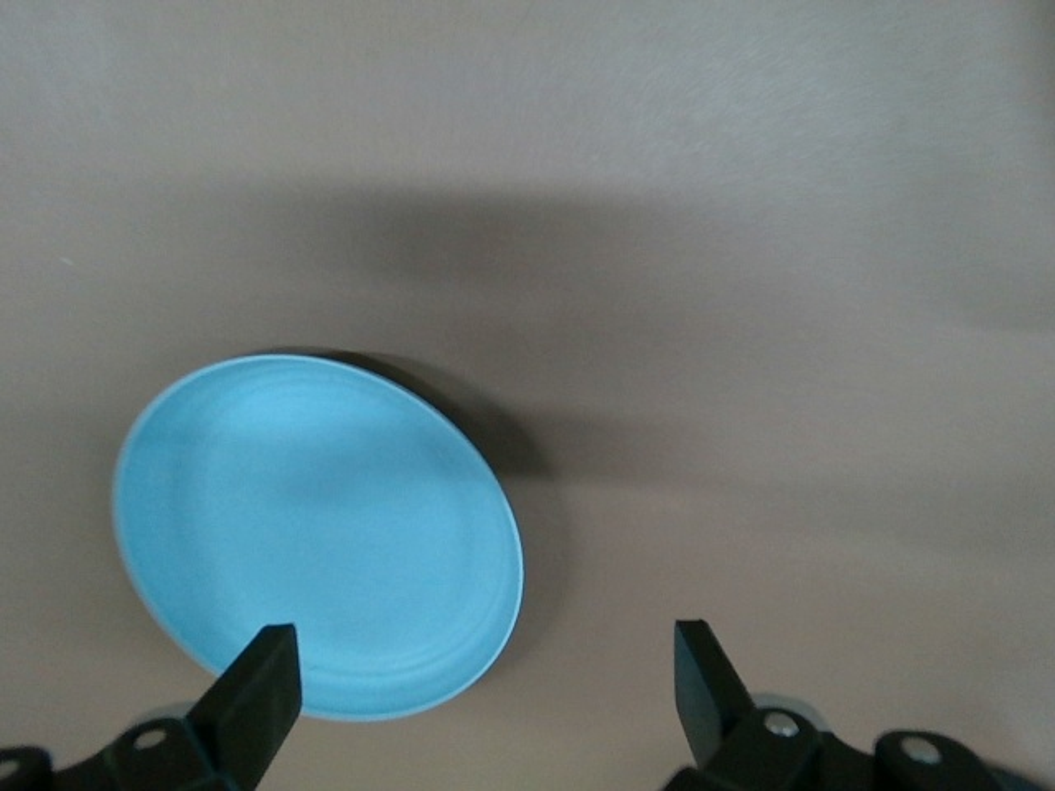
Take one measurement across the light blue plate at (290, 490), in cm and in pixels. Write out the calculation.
Real size ≈ 20.6 cm
Edge pixels: (125, 447), (514, 621)
Apparent size = √((514 - 125)² + (621 - 447)²) = 426 px
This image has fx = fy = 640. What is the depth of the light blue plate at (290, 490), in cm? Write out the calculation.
Depth = focal length · real size / apparent size = 640 · 20.6 / 426 = 30.9 cm
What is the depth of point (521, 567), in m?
0.30
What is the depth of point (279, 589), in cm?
33.9
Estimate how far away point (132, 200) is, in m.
0.28
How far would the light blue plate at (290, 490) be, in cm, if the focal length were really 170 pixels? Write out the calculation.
Depth = focal length · real size / apparent size = 170 · 20.6 / 426 = 8.2 cm
